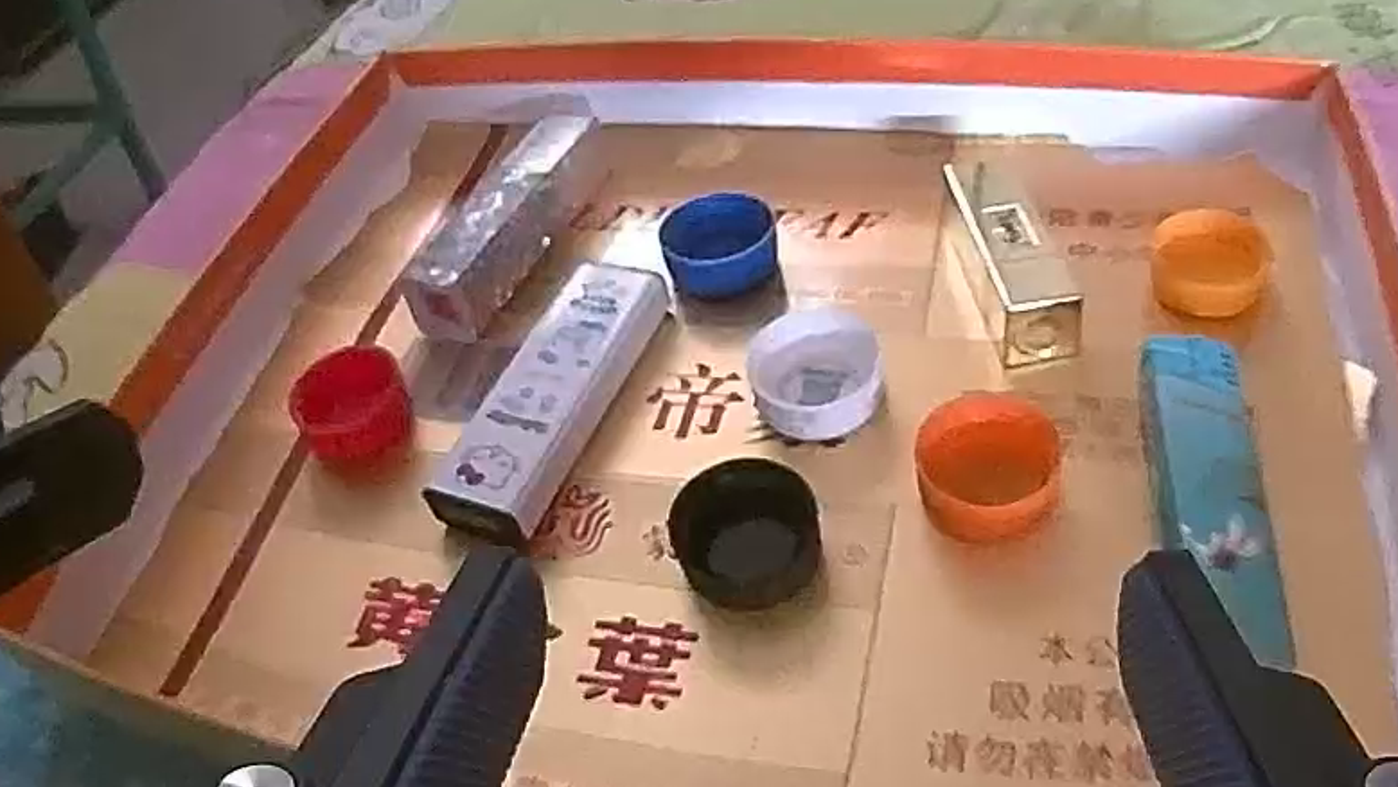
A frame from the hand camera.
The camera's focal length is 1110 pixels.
Operator: How much is the distance from the blue cap at pixel (719, 245) to the green chair at pixel (87, 26)?
Robot: 1541 mm
Operator: Can you estimate how wide the white cap at pixel (813, 371) actually is?
Robot: 30 mm
Operator: Before I do anything, I need to know how wide the black cap at pixel (746, 532) is.
Robot: 31 mm
Operator: How far does the gold box at pixel (1016, 263) sit from the black cap at pixel (746, 532)?
Robot: 87 mm
Operator: What depth would a depth sensor at the camera report for the red cap at pixel (351, 406)?
Robot: 257 mm
Operator: depth from camera for the teal box at pixel (1213, 478)
Robot: 212 mm
